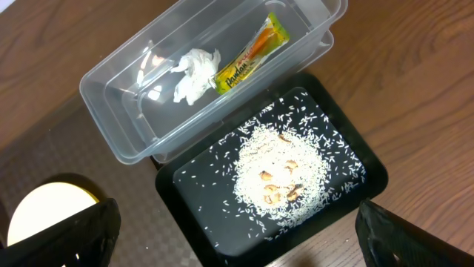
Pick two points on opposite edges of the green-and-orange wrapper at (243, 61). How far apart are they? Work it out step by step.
Real span ≈ 13.3 cm
Opposite edges: (216, 89), (281, 25)
Span in the image = sqrt((281 - 216)^2 + (89 - 25)^2) = 91 px
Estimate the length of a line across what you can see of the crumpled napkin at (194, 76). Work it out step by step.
Real span ≈ 7.9 cm
Opposite edges: (194, 102), (196, 48)
Span in the image = sqrt((196 - 194)^2 + (102 - 48)^2) = 54 px
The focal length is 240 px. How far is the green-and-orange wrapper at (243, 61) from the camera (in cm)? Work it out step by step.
Depth = focal length * real span / span in the image = 240 * 13.3 / 91 = 35.1 cm
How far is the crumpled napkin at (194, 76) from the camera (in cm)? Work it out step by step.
Depth = focal length * real span / span in the image = 240 * 7.9 / 54 = 35.1 cm
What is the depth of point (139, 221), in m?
0.382
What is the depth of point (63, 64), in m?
0.430
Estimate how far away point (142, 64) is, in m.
0.342
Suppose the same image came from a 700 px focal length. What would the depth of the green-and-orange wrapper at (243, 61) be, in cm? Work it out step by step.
Depth = focal length * real span / span in the image = 700 * 13.3 / 91 = 102.3 cm
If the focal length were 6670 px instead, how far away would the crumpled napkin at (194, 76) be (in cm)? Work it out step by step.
Depth = focal length * real span / span in the image = 6670 * 7.9 / 54 = 975.8 cm
